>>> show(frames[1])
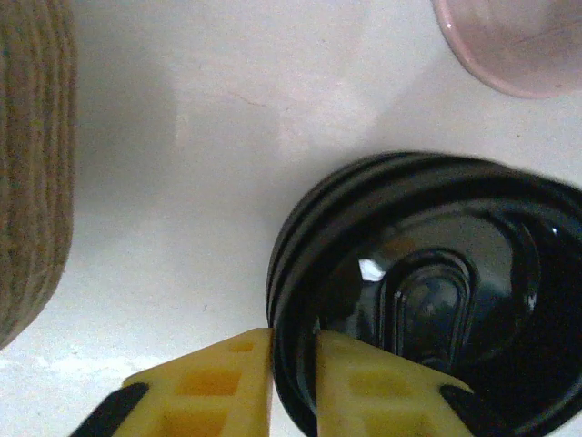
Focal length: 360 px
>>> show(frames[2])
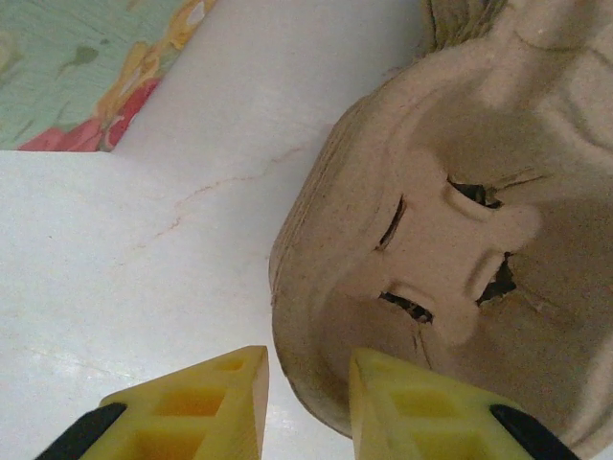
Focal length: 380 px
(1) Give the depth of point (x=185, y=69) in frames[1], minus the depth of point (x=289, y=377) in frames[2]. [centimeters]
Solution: 2.4 cm.
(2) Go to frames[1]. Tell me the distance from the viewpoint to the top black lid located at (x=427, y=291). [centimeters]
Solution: 11.4 cm.
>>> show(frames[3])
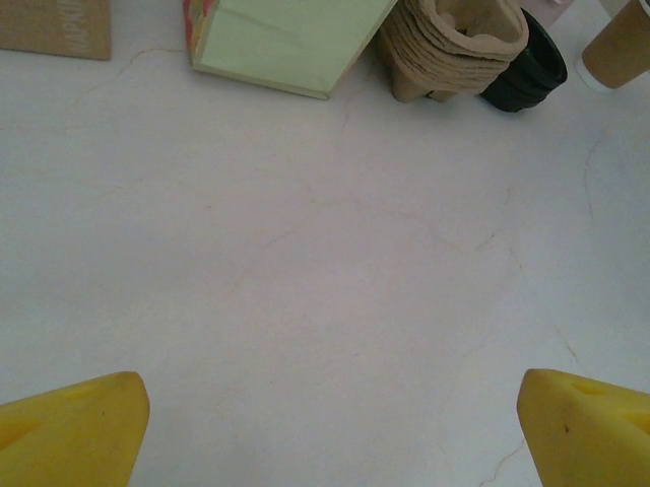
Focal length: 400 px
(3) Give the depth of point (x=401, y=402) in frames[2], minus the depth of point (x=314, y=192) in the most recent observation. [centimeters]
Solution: -21.4 cm.
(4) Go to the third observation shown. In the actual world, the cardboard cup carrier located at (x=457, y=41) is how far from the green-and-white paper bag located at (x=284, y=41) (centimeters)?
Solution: 12.2 cm.
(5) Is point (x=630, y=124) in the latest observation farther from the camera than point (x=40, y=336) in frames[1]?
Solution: Yes.
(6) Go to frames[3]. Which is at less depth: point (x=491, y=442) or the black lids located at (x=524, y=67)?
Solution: Point (x=491, y=442).
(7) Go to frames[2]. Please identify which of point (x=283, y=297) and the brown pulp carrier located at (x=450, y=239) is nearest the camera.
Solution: Point (x=283, y=297).
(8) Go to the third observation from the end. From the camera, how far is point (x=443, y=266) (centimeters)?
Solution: 11.1 cm.
